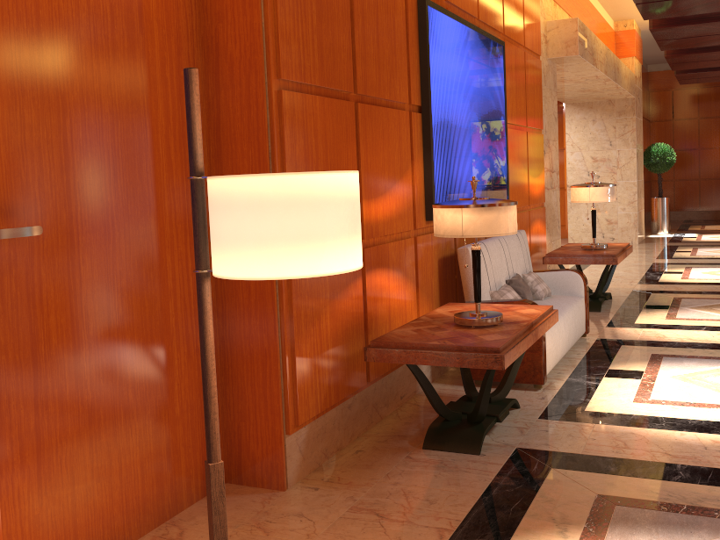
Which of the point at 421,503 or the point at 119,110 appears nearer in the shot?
the point at 119,110

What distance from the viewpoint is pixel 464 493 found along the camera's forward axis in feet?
11.6

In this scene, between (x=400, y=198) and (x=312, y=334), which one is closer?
(x=312, y=334)

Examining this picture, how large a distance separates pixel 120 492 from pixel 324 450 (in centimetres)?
115

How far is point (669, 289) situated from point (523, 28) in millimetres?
3558

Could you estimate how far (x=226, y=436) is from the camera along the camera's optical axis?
3.76 meters

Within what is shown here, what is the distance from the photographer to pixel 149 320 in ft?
10.7

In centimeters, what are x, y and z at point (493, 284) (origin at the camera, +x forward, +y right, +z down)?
(553, 96, 10)

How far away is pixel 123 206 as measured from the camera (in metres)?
3.12

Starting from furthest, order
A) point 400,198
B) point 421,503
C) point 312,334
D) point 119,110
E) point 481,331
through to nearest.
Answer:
point 400,198, point 481,331, point 312,334, point 421,503, point 119,110

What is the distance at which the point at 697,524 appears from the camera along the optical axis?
3.10 m

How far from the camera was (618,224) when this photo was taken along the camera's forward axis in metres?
14.7

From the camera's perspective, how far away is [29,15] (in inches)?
106

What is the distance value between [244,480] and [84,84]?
1.94 m

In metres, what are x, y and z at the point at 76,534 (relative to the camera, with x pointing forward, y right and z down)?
(2.94, -1.04, 0.97)

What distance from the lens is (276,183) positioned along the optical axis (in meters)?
1.40

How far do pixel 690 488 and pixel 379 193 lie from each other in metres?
2.20

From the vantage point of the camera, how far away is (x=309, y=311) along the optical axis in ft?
12.3

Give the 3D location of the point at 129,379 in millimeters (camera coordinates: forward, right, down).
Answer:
(3173, -926, 440)

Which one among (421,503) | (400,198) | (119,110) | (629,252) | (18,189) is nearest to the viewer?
(18,189)

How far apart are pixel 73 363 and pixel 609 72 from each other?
391 inches

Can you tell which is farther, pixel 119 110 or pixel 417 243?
pixel 417 243

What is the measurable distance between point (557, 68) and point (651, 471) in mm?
7076
